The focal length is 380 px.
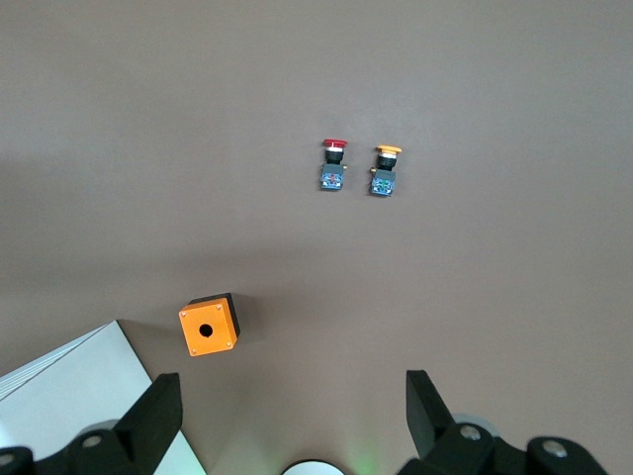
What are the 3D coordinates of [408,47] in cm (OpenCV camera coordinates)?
(14.2, -30.0, 59.8)

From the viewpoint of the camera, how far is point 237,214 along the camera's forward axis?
0.643 m

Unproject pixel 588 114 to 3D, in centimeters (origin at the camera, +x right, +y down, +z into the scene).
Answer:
(43.6, -20.2, 61.2)

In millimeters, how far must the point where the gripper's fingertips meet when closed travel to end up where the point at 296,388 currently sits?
569

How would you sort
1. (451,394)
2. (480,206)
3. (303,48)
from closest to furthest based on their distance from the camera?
(303,48) < (480,206) < (451,394)

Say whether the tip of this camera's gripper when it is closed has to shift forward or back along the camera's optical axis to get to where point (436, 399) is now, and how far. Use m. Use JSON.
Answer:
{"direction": "back", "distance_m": 0.039}

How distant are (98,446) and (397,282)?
0.591 m

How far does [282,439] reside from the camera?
0.708 meters

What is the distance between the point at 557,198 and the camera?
0.634m

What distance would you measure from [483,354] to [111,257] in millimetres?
674

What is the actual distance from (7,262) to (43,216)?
0.107 meters

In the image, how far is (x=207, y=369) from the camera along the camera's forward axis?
2.247 feet

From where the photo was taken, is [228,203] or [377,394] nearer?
[228,203]

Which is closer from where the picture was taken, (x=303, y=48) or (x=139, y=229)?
(x=303, y=48)

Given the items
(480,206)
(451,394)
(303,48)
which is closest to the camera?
(303,48)

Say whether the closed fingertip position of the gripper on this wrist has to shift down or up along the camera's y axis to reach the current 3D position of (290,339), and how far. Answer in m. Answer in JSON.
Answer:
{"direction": "down", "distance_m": 0.118}

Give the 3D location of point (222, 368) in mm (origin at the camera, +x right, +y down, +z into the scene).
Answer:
(-174, 232, 685)

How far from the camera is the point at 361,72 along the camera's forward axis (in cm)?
60.4

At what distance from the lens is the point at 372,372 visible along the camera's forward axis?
68.6cm

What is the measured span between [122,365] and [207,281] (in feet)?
0.631

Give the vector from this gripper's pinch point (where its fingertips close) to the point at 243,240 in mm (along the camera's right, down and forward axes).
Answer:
(-116, -57, 486)

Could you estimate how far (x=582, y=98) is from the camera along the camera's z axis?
0.608 meters

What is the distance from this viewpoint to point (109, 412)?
55.5cm

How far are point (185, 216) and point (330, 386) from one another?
395 millimetres

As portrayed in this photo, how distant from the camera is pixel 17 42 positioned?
601 mm

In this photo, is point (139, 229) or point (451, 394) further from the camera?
point (451, 394)

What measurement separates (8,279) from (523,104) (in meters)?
0.917
